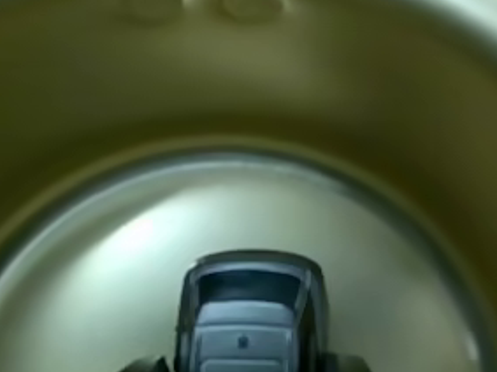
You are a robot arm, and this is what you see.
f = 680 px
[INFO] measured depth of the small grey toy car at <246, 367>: 10.7 centimeters
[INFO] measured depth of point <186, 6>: 10.6 centimeters
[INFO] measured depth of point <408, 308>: 15.1 centimeters
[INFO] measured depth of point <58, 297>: 15.4 centimeters
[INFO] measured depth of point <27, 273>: 15.5 centimeters
